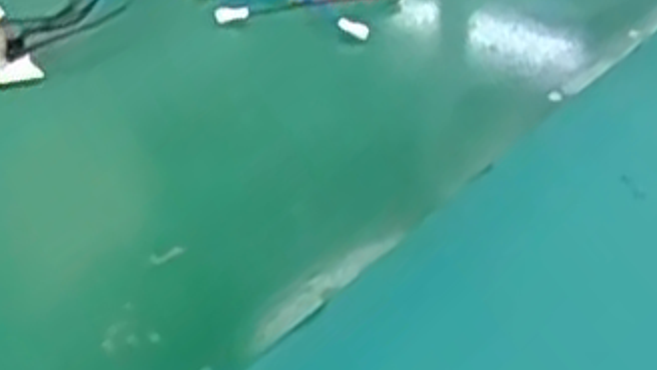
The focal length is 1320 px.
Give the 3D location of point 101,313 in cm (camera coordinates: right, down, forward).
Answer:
(-10.8, 6.1, 62.9)

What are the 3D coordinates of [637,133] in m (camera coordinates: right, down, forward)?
(0.201, -0.034, 0.855)

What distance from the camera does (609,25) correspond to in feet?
3.990

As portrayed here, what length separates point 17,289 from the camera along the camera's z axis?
639 millimetres

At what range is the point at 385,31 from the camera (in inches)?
38.73

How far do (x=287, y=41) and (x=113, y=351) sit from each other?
0.421 m

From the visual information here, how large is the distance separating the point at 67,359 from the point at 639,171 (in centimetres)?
38.6

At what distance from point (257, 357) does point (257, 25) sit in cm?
41.2

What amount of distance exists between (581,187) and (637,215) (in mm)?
38

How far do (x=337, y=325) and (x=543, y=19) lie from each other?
0.695 m

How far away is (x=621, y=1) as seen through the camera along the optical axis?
1202 millimetres

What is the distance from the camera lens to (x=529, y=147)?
78.2 cm

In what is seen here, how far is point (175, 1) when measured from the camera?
0.964m

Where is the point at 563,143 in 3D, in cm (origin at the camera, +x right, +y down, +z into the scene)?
(14.5, -2.6, 81.2)

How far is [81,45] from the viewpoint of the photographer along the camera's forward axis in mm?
906

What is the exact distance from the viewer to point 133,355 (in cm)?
60.3

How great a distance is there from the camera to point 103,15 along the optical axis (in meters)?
0.930
